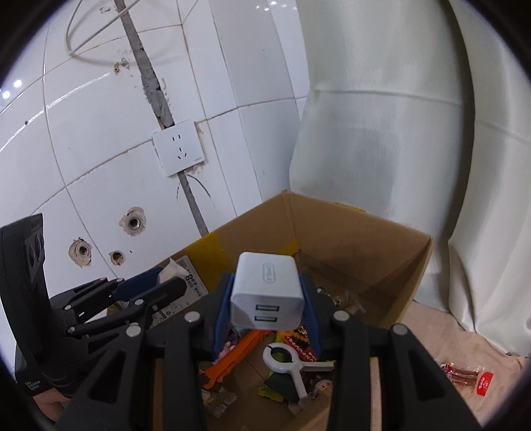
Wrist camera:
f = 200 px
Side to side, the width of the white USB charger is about 3.6 centimeters.
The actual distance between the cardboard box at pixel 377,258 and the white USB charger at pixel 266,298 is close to 19.7 centimeters.
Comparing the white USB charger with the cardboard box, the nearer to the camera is the white USB charger.
